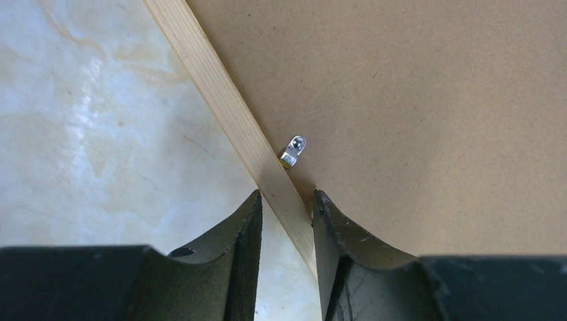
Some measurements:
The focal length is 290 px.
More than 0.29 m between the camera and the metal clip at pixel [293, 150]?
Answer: No
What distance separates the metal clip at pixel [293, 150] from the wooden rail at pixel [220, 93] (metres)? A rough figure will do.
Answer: About 0.05 m
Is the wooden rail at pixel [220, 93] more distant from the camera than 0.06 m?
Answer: Yes
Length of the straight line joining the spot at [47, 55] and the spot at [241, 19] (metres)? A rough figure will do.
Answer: About 0.09 m
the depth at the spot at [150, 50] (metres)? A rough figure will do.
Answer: About 0.13 m
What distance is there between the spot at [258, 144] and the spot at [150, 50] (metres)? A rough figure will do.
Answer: About 0.07 m
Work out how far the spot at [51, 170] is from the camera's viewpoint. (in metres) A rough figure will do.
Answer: About 0.13 m
